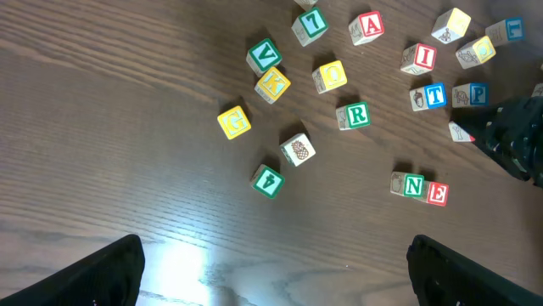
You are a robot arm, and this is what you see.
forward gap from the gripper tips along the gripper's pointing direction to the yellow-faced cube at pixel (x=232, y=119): 0.23m
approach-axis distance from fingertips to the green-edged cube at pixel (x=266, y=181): 0.21m
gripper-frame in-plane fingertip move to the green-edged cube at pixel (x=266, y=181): 0.01m left / 0.10m down
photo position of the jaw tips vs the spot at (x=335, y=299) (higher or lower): higher
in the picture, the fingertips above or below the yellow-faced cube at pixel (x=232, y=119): below
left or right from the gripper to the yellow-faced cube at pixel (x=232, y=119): left
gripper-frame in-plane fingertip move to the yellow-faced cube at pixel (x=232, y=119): 0.05m left / 0.03m down
